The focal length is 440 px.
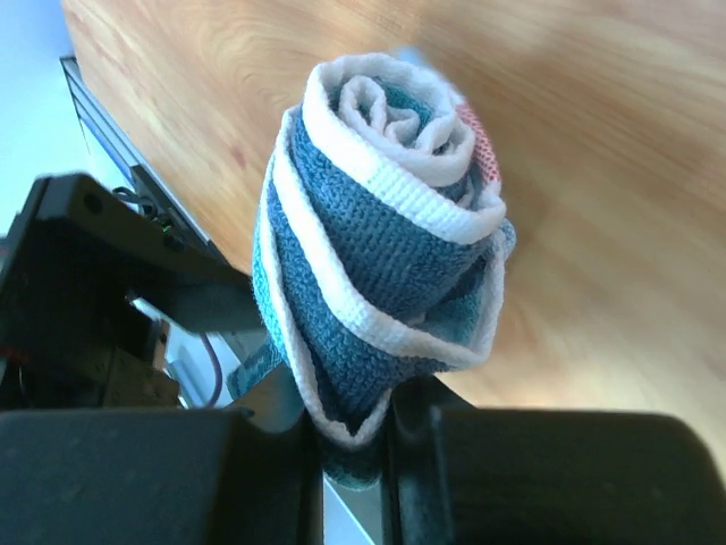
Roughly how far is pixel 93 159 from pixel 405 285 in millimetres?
664

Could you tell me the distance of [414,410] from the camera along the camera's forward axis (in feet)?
0.25

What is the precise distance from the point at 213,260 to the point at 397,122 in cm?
11.3

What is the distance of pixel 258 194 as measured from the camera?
27.5 centimetres

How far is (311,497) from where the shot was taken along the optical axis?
0.231 ft

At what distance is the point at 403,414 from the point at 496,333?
0.342 feet

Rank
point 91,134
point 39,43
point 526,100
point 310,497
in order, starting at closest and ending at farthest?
point 310,497 → point 526,100 → point 39,43 → point 91,134

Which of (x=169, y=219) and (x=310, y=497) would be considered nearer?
(x=310, y=497)

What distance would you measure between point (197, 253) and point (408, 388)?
12.3 centimetres

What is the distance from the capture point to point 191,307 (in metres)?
0.19

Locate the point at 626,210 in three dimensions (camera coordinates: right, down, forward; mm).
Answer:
(70, -16, 114)

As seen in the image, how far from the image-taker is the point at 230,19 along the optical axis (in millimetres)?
219

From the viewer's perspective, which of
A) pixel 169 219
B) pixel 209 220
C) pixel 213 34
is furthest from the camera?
pixel 169 219

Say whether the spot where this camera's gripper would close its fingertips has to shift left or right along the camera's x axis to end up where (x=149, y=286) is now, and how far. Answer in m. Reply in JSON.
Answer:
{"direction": "left", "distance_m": 0.084}

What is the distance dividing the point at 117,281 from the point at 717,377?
0.20 m

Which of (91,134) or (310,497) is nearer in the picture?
(310,497)

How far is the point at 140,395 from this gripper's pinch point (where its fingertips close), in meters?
0.10

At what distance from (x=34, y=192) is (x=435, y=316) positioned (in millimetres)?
139

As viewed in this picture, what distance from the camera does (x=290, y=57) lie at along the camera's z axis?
0.20 m

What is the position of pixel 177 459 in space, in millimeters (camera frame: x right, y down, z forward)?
(-13, 14, 32)

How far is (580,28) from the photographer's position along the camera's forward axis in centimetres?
10.5

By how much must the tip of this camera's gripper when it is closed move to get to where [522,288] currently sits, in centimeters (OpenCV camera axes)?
(5.7, -1.4, 0.0)

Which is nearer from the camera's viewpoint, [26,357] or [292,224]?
[292,224]

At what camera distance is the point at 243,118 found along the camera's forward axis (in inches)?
9.86

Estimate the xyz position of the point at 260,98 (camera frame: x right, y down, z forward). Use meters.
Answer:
(-0.051, -0.090, 0.228)

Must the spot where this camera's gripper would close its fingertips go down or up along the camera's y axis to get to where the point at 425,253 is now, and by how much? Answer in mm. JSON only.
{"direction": "up", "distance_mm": 23}

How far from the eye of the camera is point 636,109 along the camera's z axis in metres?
0.10
